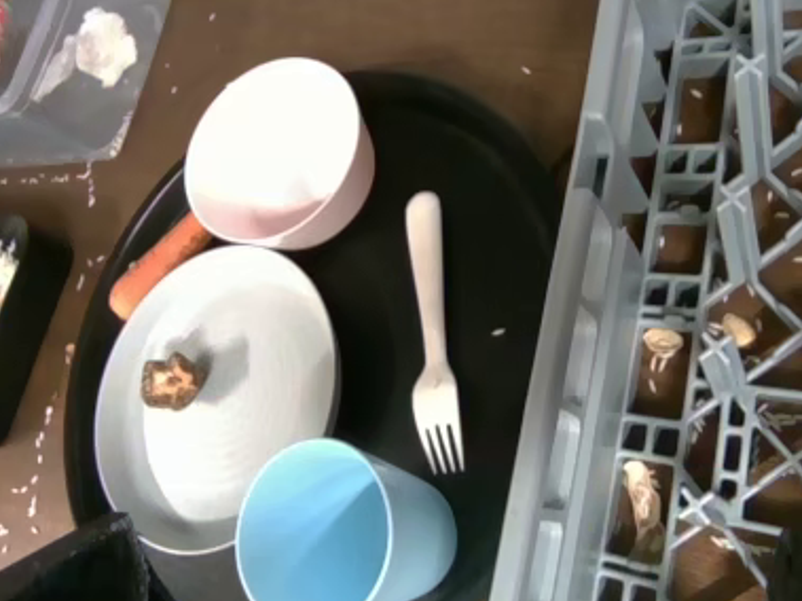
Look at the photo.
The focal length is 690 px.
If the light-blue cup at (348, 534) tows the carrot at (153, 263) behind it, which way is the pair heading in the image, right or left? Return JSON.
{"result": "right"}
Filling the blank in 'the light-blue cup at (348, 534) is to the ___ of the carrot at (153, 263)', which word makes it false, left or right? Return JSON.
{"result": "left"}
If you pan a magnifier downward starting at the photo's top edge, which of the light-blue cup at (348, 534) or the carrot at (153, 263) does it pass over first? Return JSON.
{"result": "the carrot"}
